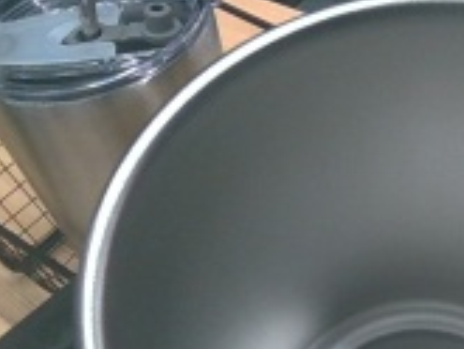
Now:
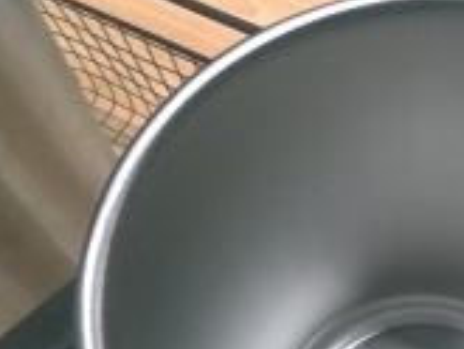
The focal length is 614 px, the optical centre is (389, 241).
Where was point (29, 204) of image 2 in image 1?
hidden
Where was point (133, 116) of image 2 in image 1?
hidden
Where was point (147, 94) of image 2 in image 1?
hidden
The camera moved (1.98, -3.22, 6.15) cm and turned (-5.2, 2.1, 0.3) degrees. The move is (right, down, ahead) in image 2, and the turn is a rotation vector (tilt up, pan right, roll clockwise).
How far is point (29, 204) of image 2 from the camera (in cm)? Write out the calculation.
Same point in image 1: hidden, so can't triangulate
Depth: about 17.9 cm
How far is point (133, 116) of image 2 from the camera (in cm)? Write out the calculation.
Same point in image 1: hidden, so can't triangulate
Depth: about 32.7 cm
